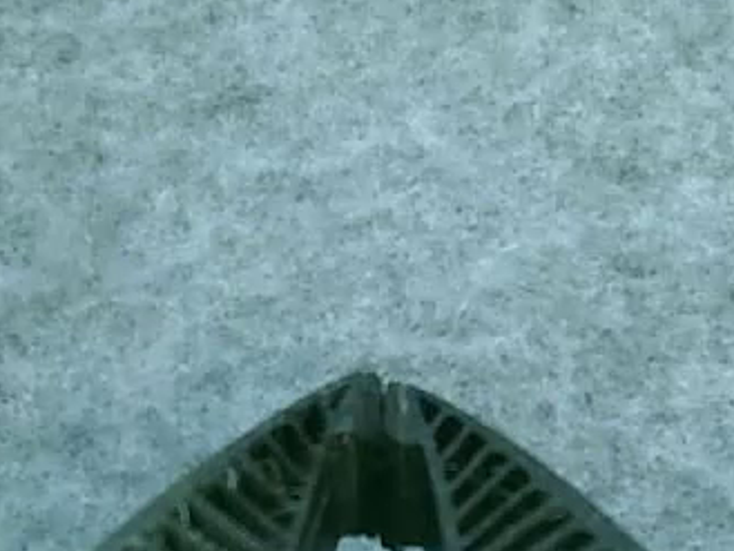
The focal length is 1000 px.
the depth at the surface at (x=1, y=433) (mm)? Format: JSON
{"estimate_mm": 164}
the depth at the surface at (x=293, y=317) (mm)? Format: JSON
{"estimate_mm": 162}
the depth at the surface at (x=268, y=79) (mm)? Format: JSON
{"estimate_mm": 177}
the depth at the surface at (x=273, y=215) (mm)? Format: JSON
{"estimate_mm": 168}
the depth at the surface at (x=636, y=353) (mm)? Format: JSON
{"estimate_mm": 154}
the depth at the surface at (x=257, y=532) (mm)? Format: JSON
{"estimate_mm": 102}
